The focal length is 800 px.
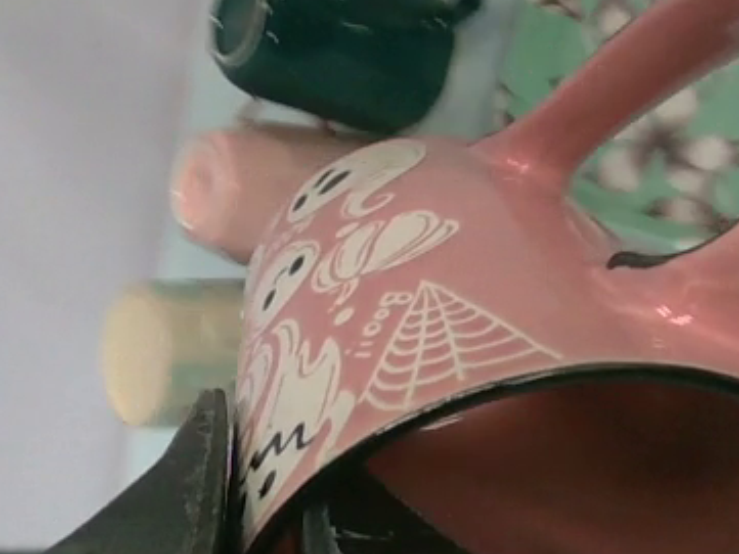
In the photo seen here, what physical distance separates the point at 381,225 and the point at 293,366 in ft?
0.102

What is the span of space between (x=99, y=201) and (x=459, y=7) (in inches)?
13.44

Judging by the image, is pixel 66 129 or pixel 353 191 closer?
pixel 353 191

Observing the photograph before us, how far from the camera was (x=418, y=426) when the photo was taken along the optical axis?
0.091 meters

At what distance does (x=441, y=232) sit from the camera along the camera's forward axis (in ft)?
0.406

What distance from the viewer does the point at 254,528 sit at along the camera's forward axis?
3.70 inches

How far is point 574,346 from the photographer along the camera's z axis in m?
0.092

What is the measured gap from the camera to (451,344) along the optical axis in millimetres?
97

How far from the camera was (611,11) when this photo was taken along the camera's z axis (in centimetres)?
36.5

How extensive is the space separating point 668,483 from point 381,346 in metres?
0.055

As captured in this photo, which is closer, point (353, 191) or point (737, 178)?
point (353, 191)

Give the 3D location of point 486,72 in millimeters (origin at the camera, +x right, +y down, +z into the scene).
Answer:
(58, -103, 418)

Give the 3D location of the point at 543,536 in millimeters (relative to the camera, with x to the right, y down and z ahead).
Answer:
(28, 42, 130)

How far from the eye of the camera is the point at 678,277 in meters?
0.100

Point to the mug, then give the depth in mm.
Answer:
(435,301), 106 mm

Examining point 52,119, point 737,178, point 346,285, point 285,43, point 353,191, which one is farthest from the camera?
point 52,119

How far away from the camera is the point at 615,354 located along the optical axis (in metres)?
0.091
